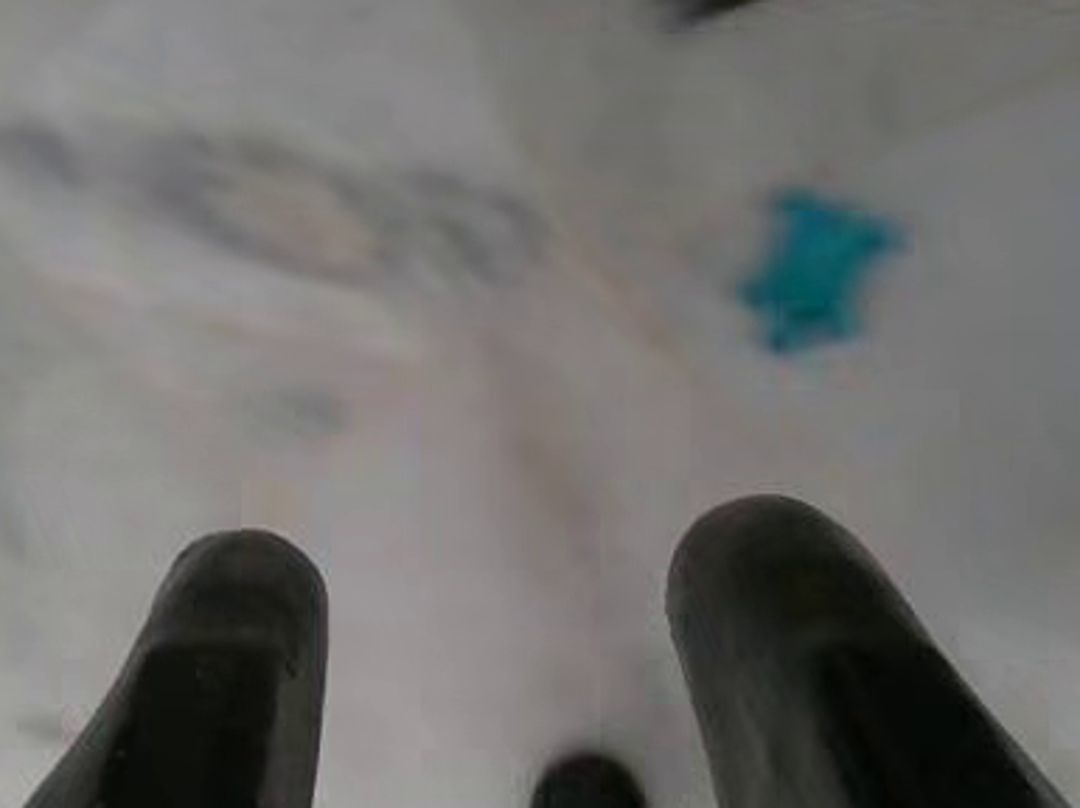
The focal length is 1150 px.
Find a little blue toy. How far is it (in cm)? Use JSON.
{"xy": [803, 293], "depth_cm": 62.1}
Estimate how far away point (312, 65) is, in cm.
70.1
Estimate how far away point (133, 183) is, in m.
0.718
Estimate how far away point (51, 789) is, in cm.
7.1
